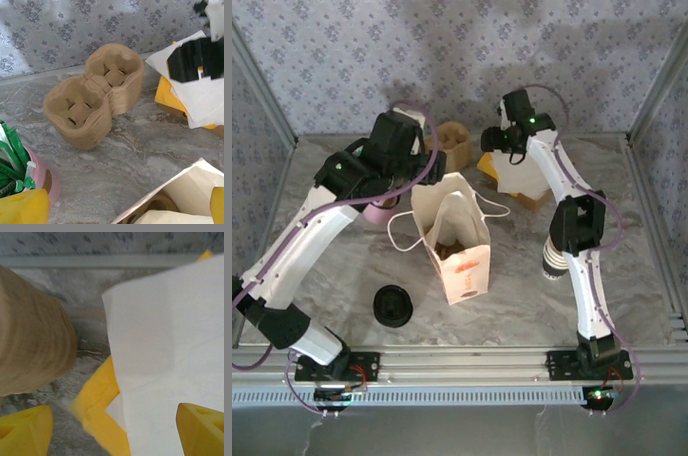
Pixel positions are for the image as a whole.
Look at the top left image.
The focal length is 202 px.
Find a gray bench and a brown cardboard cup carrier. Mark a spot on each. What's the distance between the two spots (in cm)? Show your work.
Gray bench: at (138, 148), depth ≈ 47.0 cm
Brown cardboard cup carrier: at (92, 97), depth ≈ 38.7 cm
Difference across the image ≈ 14.3 cm
Depth difference = 47.0 - 38.7 = 8.3 cm
Distance = √(difference across the image² + depth difference²) = √(14.3² + 8.3²) = 16.5 cm
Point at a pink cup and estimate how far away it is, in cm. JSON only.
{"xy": [50, 183], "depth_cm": 36.0}
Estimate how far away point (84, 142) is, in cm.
38.6
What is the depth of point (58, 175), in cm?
43.0
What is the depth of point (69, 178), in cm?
43.6
